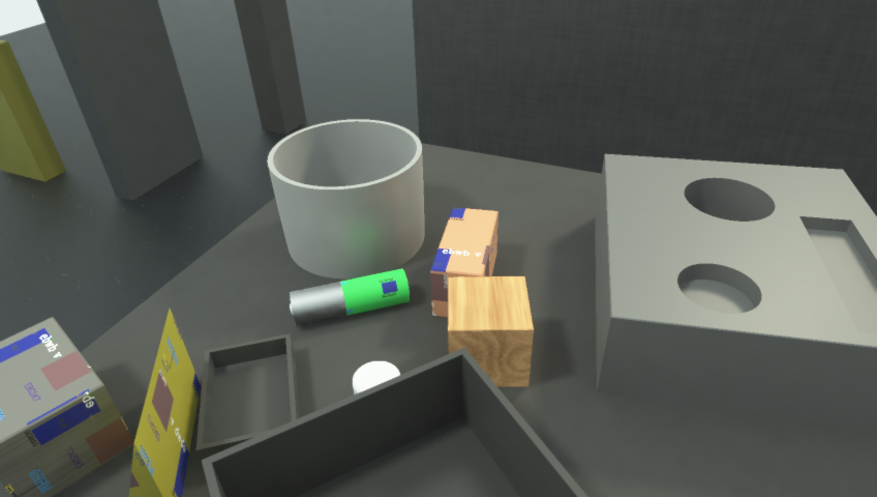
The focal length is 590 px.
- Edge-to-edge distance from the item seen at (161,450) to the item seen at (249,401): 0.5 centimeters
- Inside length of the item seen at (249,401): 6.1 centimeters
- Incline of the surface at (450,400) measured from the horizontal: 90 deg
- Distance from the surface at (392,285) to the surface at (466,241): 5.2 centimeters
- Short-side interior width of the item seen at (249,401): 4.1 centimeters
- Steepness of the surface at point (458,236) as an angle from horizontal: 0 deg
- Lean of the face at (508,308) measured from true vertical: 90 deg
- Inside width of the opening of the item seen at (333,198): 9.5 centimeters
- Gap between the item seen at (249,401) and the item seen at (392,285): 1.5 centimeters
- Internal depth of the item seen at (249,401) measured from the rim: 1.2 centimeters
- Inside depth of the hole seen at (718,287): 1.1 centimeters
